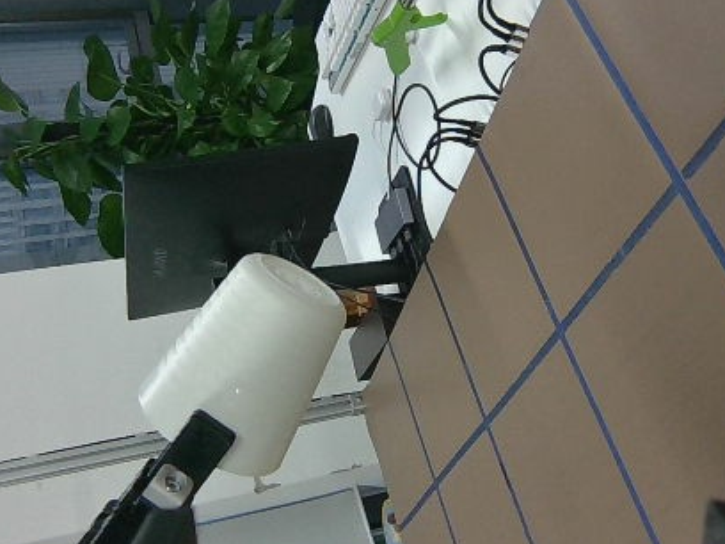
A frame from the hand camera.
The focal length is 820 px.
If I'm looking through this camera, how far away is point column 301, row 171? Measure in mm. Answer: I'd estimate 1142 millimetres.
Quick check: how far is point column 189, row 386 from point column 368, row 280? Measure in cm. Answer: roughly 93.9 centimetres
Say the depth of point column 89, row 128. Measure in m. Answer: 2.971 metres.
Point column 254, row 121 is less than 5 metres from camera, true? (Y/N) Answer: Y.
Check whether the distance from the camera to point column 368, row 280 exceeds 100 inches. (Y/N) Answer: N.
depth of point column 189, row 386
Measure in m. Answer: Estimated at 0.400 metres.
